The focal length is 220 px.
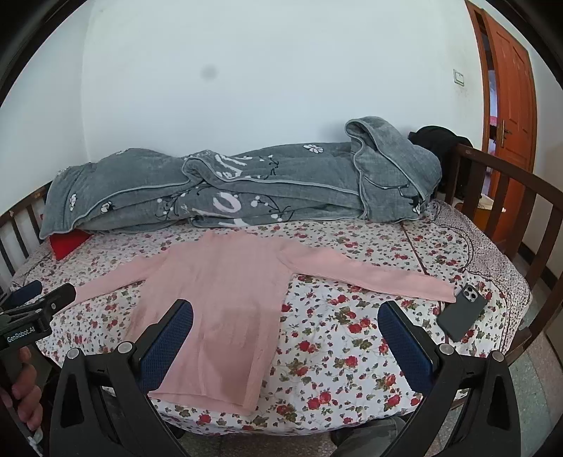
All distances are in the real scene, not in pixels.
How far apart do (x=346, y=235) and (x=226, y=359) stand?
1.574 ft

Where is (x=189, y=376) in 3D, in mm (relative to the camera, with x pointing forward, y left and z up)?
(285, 163, -230)

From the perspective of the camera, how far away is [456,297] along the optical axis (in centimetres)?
35.1

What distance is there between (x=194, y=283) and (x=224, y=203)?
32.0cm

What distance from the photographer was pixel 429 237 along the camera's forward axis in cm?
59.2

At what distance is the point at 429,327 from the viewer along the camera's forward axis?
0.317 m

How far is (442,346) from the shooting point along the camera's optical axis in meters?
0.063

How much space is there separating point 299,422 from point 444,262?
0.507 m

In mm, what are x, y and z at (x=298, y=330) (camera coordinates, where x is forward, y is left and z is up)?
(352, -22, -157)

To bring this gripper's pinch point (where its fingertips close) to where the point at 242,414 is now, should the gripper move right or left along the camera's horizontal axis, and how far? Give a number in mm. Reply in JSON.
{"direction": "left", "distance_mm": 67}

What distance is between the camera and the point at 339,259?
1.688 feet

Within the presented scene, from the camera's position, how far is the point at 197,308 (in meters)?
0.404

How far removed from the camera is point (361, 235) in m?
0.638

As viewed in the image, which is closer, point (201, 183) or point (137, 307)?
point (137, 307)

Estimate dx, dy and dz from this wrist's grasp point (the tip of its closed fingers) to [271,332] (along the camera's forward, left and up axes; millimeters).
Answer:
(223, 27, -124)

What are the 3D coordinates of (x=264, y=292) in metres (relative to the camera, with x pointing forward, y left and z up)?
(0.436, 0.045, -0.108)

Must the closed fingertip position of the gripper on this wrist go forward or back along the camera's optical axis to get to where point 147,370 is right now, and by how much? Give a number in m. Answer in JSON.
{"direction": "back", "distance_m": 0.070}

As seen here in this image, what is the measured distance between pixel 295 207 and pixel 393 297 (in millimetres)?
439

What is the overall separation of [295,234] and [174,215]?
44.3 cm

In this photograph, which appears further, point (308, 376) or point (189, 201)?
point (189, 201)

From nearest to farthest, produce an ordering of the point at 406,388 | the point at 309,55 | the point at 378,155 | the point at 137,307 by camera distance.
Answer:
the point at 406,388, the point at 137,307, the point at 378,155, the point at 309,55

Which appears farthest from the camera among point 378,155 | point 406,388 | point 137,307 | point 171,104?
point 171,104

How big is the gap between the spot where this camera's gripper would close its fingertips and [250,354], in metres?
0.246

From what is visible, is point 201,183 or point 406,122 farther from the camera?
point 406,122

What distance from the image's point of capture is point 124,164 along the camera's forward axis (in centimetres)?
67.1

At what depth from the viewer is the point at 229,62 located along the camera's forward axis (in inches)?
28.38

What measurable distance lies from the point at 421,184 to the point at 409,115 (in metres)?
0.529
